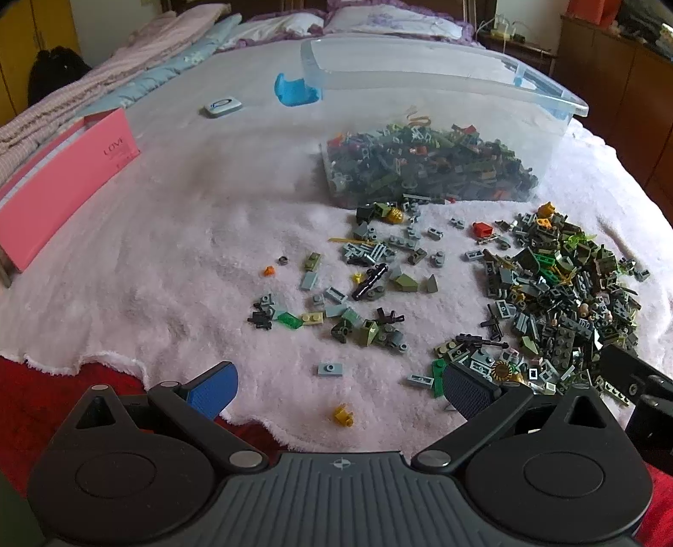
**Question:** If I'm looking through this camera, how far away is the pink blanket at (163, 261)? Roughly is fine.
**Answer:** Roughly 28 centimetres.

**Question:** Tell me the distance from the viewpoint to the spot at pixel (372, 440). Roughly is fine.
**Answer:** The spot at pixel (372, 440) sits about 17 centimetres away.

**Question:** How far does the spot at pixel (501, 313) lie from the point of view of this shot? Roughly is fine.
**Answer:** Depth: 22 centimetres.

